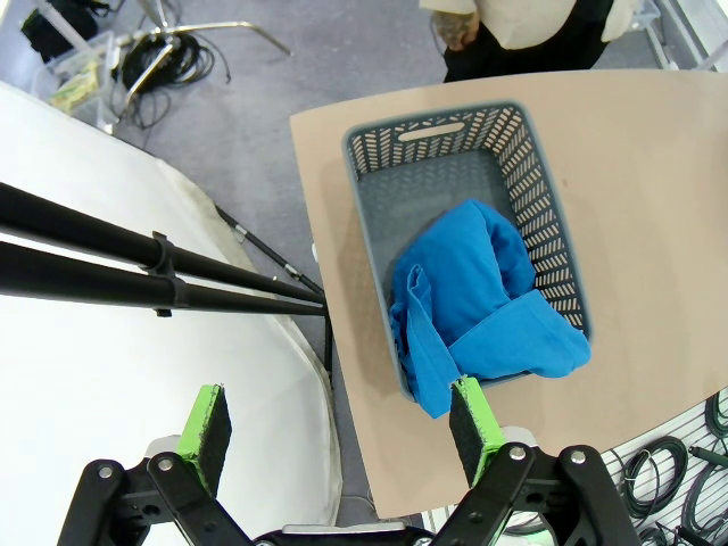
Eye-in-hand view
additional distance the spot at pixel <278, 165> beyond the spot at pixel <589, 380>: 97.5 cm
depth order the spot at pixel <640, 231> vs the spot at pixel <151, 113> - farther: The spot at pixel <151, 113>
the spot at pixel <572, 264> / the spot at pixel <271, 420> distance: 75.4 cm
